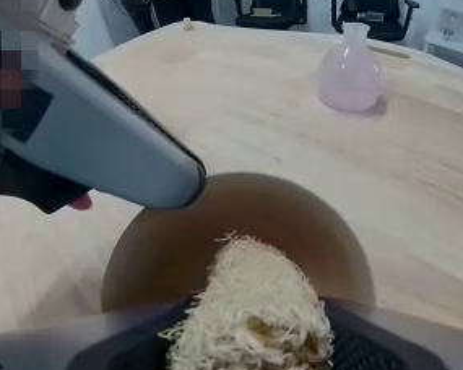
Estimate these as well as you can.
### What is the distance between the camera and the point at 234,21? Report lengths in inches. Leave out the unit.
80

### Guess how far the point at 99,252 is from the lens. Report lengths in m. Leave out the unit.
0.19

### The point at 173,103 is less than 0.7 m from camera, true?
yep

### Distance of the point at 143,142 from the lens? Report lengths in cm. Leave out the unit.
8

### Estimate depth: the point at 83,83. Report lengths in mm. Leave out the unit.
69

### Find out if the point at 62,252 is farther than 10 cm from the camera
yep

